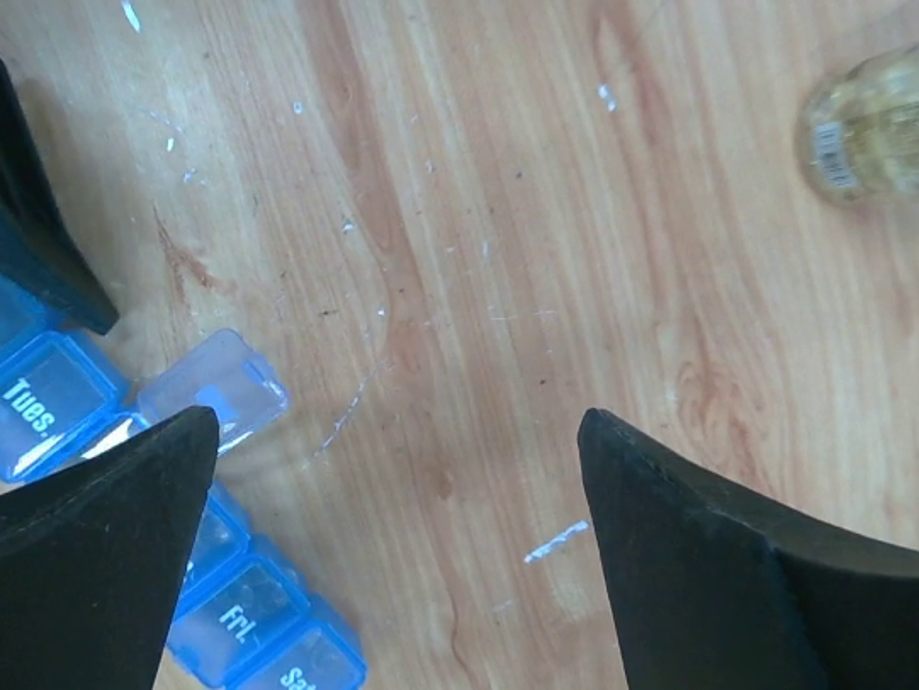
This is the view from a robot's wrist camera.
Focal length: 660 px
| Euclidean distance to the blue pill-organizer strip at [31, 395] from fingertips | 0.11 m. |
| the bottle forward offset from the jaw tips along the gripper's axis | 0.10 m. |
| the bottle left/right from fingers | 0.15 m to the right. |
